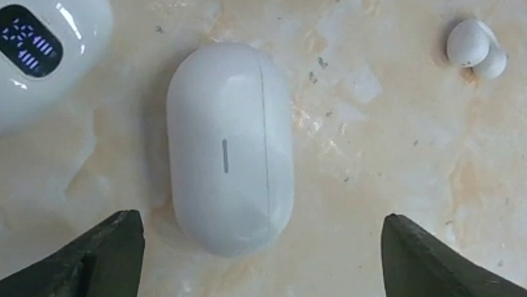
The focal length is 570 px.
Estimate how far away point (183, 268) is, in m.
0.19
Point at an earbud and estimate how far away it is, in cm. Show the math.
Pixel: (474, 51)
Edge pixels: (469, 67), (489, 28)
Size in pixels = sqrt((489 - 469)^2 + (67 - 28)^2) = 44 px
Real size ≈ 1.8 cm
Distance from the camera = focal length * real size / size in pixels = 570 * 1.8 / 44 = 23.3 cm
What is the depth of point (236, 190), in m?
0.17
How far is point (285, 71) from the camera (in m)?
0.20
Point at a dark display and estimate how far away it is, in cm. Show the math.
Pixel: (22, 38)
Edge pixels: (8, 58), (42, 23)
Size in pixels = sqrt((42 - 8)^2 + (58 - 23)^2) = 49 px
Real size ≈ 1.2 cm
Distance from the camera = focal length * real size / size in pixels = 570 * 1.2 / 49 = 14.0 cm
